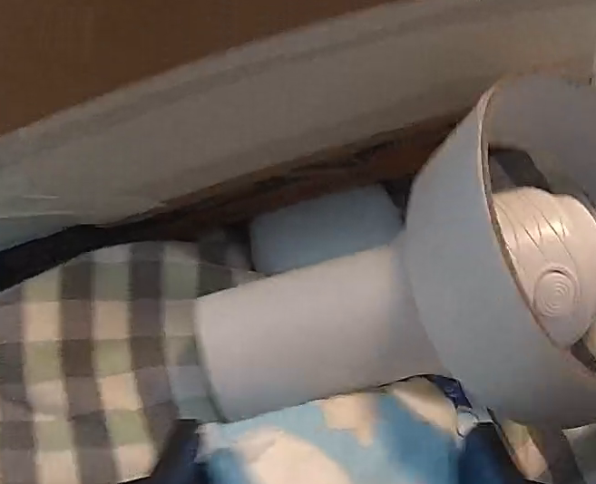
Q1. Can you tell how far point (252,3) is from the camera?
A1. 11.4 centimetres

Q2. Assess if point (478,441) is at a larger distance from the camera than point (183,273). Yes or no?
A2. no

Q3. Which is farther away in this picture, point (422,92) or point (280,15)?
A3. point (422,92)

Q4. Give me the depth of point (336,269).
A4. 12.8 centimetres

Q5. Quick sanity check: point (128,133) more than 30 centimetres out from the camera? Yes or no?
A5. no

